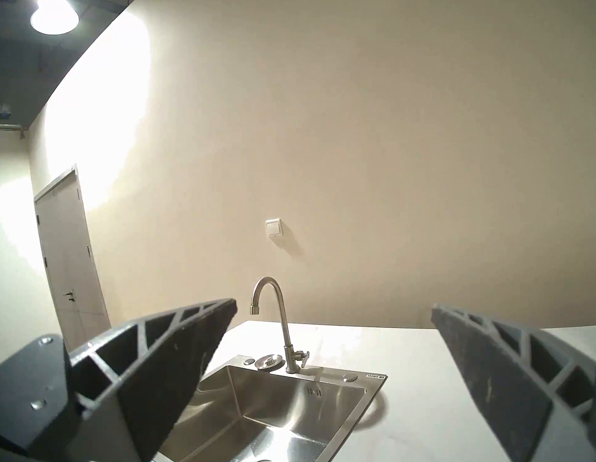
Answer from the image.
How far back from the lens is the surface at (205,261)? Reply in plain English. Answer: From the viewpoint of this photo, the surface at (205,261) is 1707 millimetres away.
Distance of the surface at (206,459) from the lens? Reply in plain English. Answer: From the viewpoint of this photo, the surface at (206,459) is 782 millimetres away.
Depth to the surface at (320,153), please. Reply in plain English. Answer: From the viewpoint of this photo, the surface at (320,153) is 1240 millimetres away.
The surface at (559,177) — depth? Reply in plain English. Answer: The surface at (559,177) lies at roughly 811 millimetres from the camera.
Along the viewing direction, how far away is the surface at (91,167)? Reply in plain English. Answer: The range from the camera to the surface at (91,167) is 2276 millimetres.
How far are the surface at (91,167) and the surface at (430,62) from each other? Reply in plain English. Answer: The distance separating the surface at (91,167) and the surface at (430,62) is roughly 2460 millimetres.
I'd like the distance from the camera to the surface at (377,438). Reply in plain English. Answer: The depth of the surface at (377,438) is 523 millimetres.
